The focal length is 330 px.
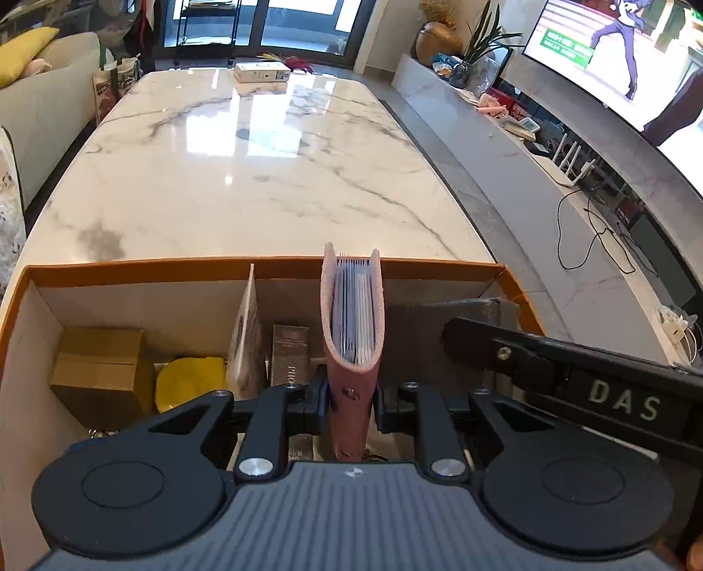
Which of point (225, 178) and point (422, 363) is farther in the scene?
point (225, 178)

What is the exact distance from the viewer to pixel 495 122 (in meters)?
1.272

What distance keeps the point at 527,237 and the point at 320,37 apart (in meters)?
2.293

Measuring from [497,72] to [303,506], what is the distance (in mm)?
2083

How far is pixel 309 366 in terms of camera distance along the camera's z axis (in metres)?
0.192

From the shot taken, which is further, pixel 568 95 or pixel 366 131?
pixel 568 95

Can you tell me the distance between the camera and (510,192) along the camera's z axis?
4.008ft

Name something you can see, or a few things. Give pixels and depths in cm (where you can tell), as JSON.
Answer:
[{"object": "white box", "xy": [262, 71], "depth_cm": 57.4}, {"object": "brown carton", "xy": [99, 369], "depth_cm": 13.7}, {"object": "marble table", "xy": [264, 176], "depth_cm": 38.0}, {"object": "white packet", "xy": [246, 338]}, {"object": "grey wallet", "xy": [422, 334], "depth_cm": 16.2}, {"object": "open orange-rimmed box", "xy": [176, 267], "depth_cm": 13.9}]

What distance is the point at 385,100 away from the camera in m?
1.863

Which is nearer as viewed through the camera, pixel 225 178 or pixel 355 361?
pixel 355 361

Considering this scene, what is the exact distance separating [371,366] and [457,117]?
5.845 ft

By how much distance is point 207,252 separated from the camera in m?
0.289

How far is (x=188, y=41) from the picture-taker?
1.602 meters

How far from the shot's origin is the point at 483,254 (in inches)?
16.00

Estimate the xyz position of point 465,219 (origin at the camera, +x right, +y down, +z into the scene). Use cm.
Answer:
(16.1, -10.5, 44.5)

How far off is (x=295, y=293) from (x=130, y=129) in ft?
1.516

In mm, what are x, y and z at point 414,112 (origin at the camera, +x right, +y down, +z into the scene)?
(399, -1172, 1873)

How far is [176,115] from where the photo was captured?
43.3cm
